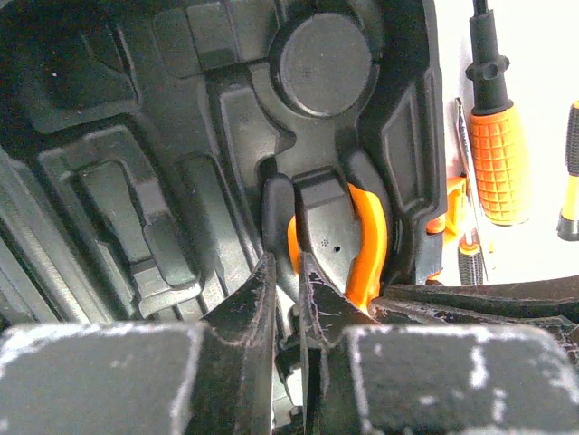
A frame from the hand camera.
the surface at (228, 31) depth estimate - 0.124 meters
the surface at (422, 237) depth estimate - 0.157 meters
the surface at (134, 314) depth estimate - 0.135 meters
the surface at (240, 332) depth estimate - 0.071 meters
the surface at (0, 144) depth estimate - 0.094 meters
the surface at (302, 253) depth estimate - 0.144 meters
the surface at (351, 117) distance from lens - 0.149 meters
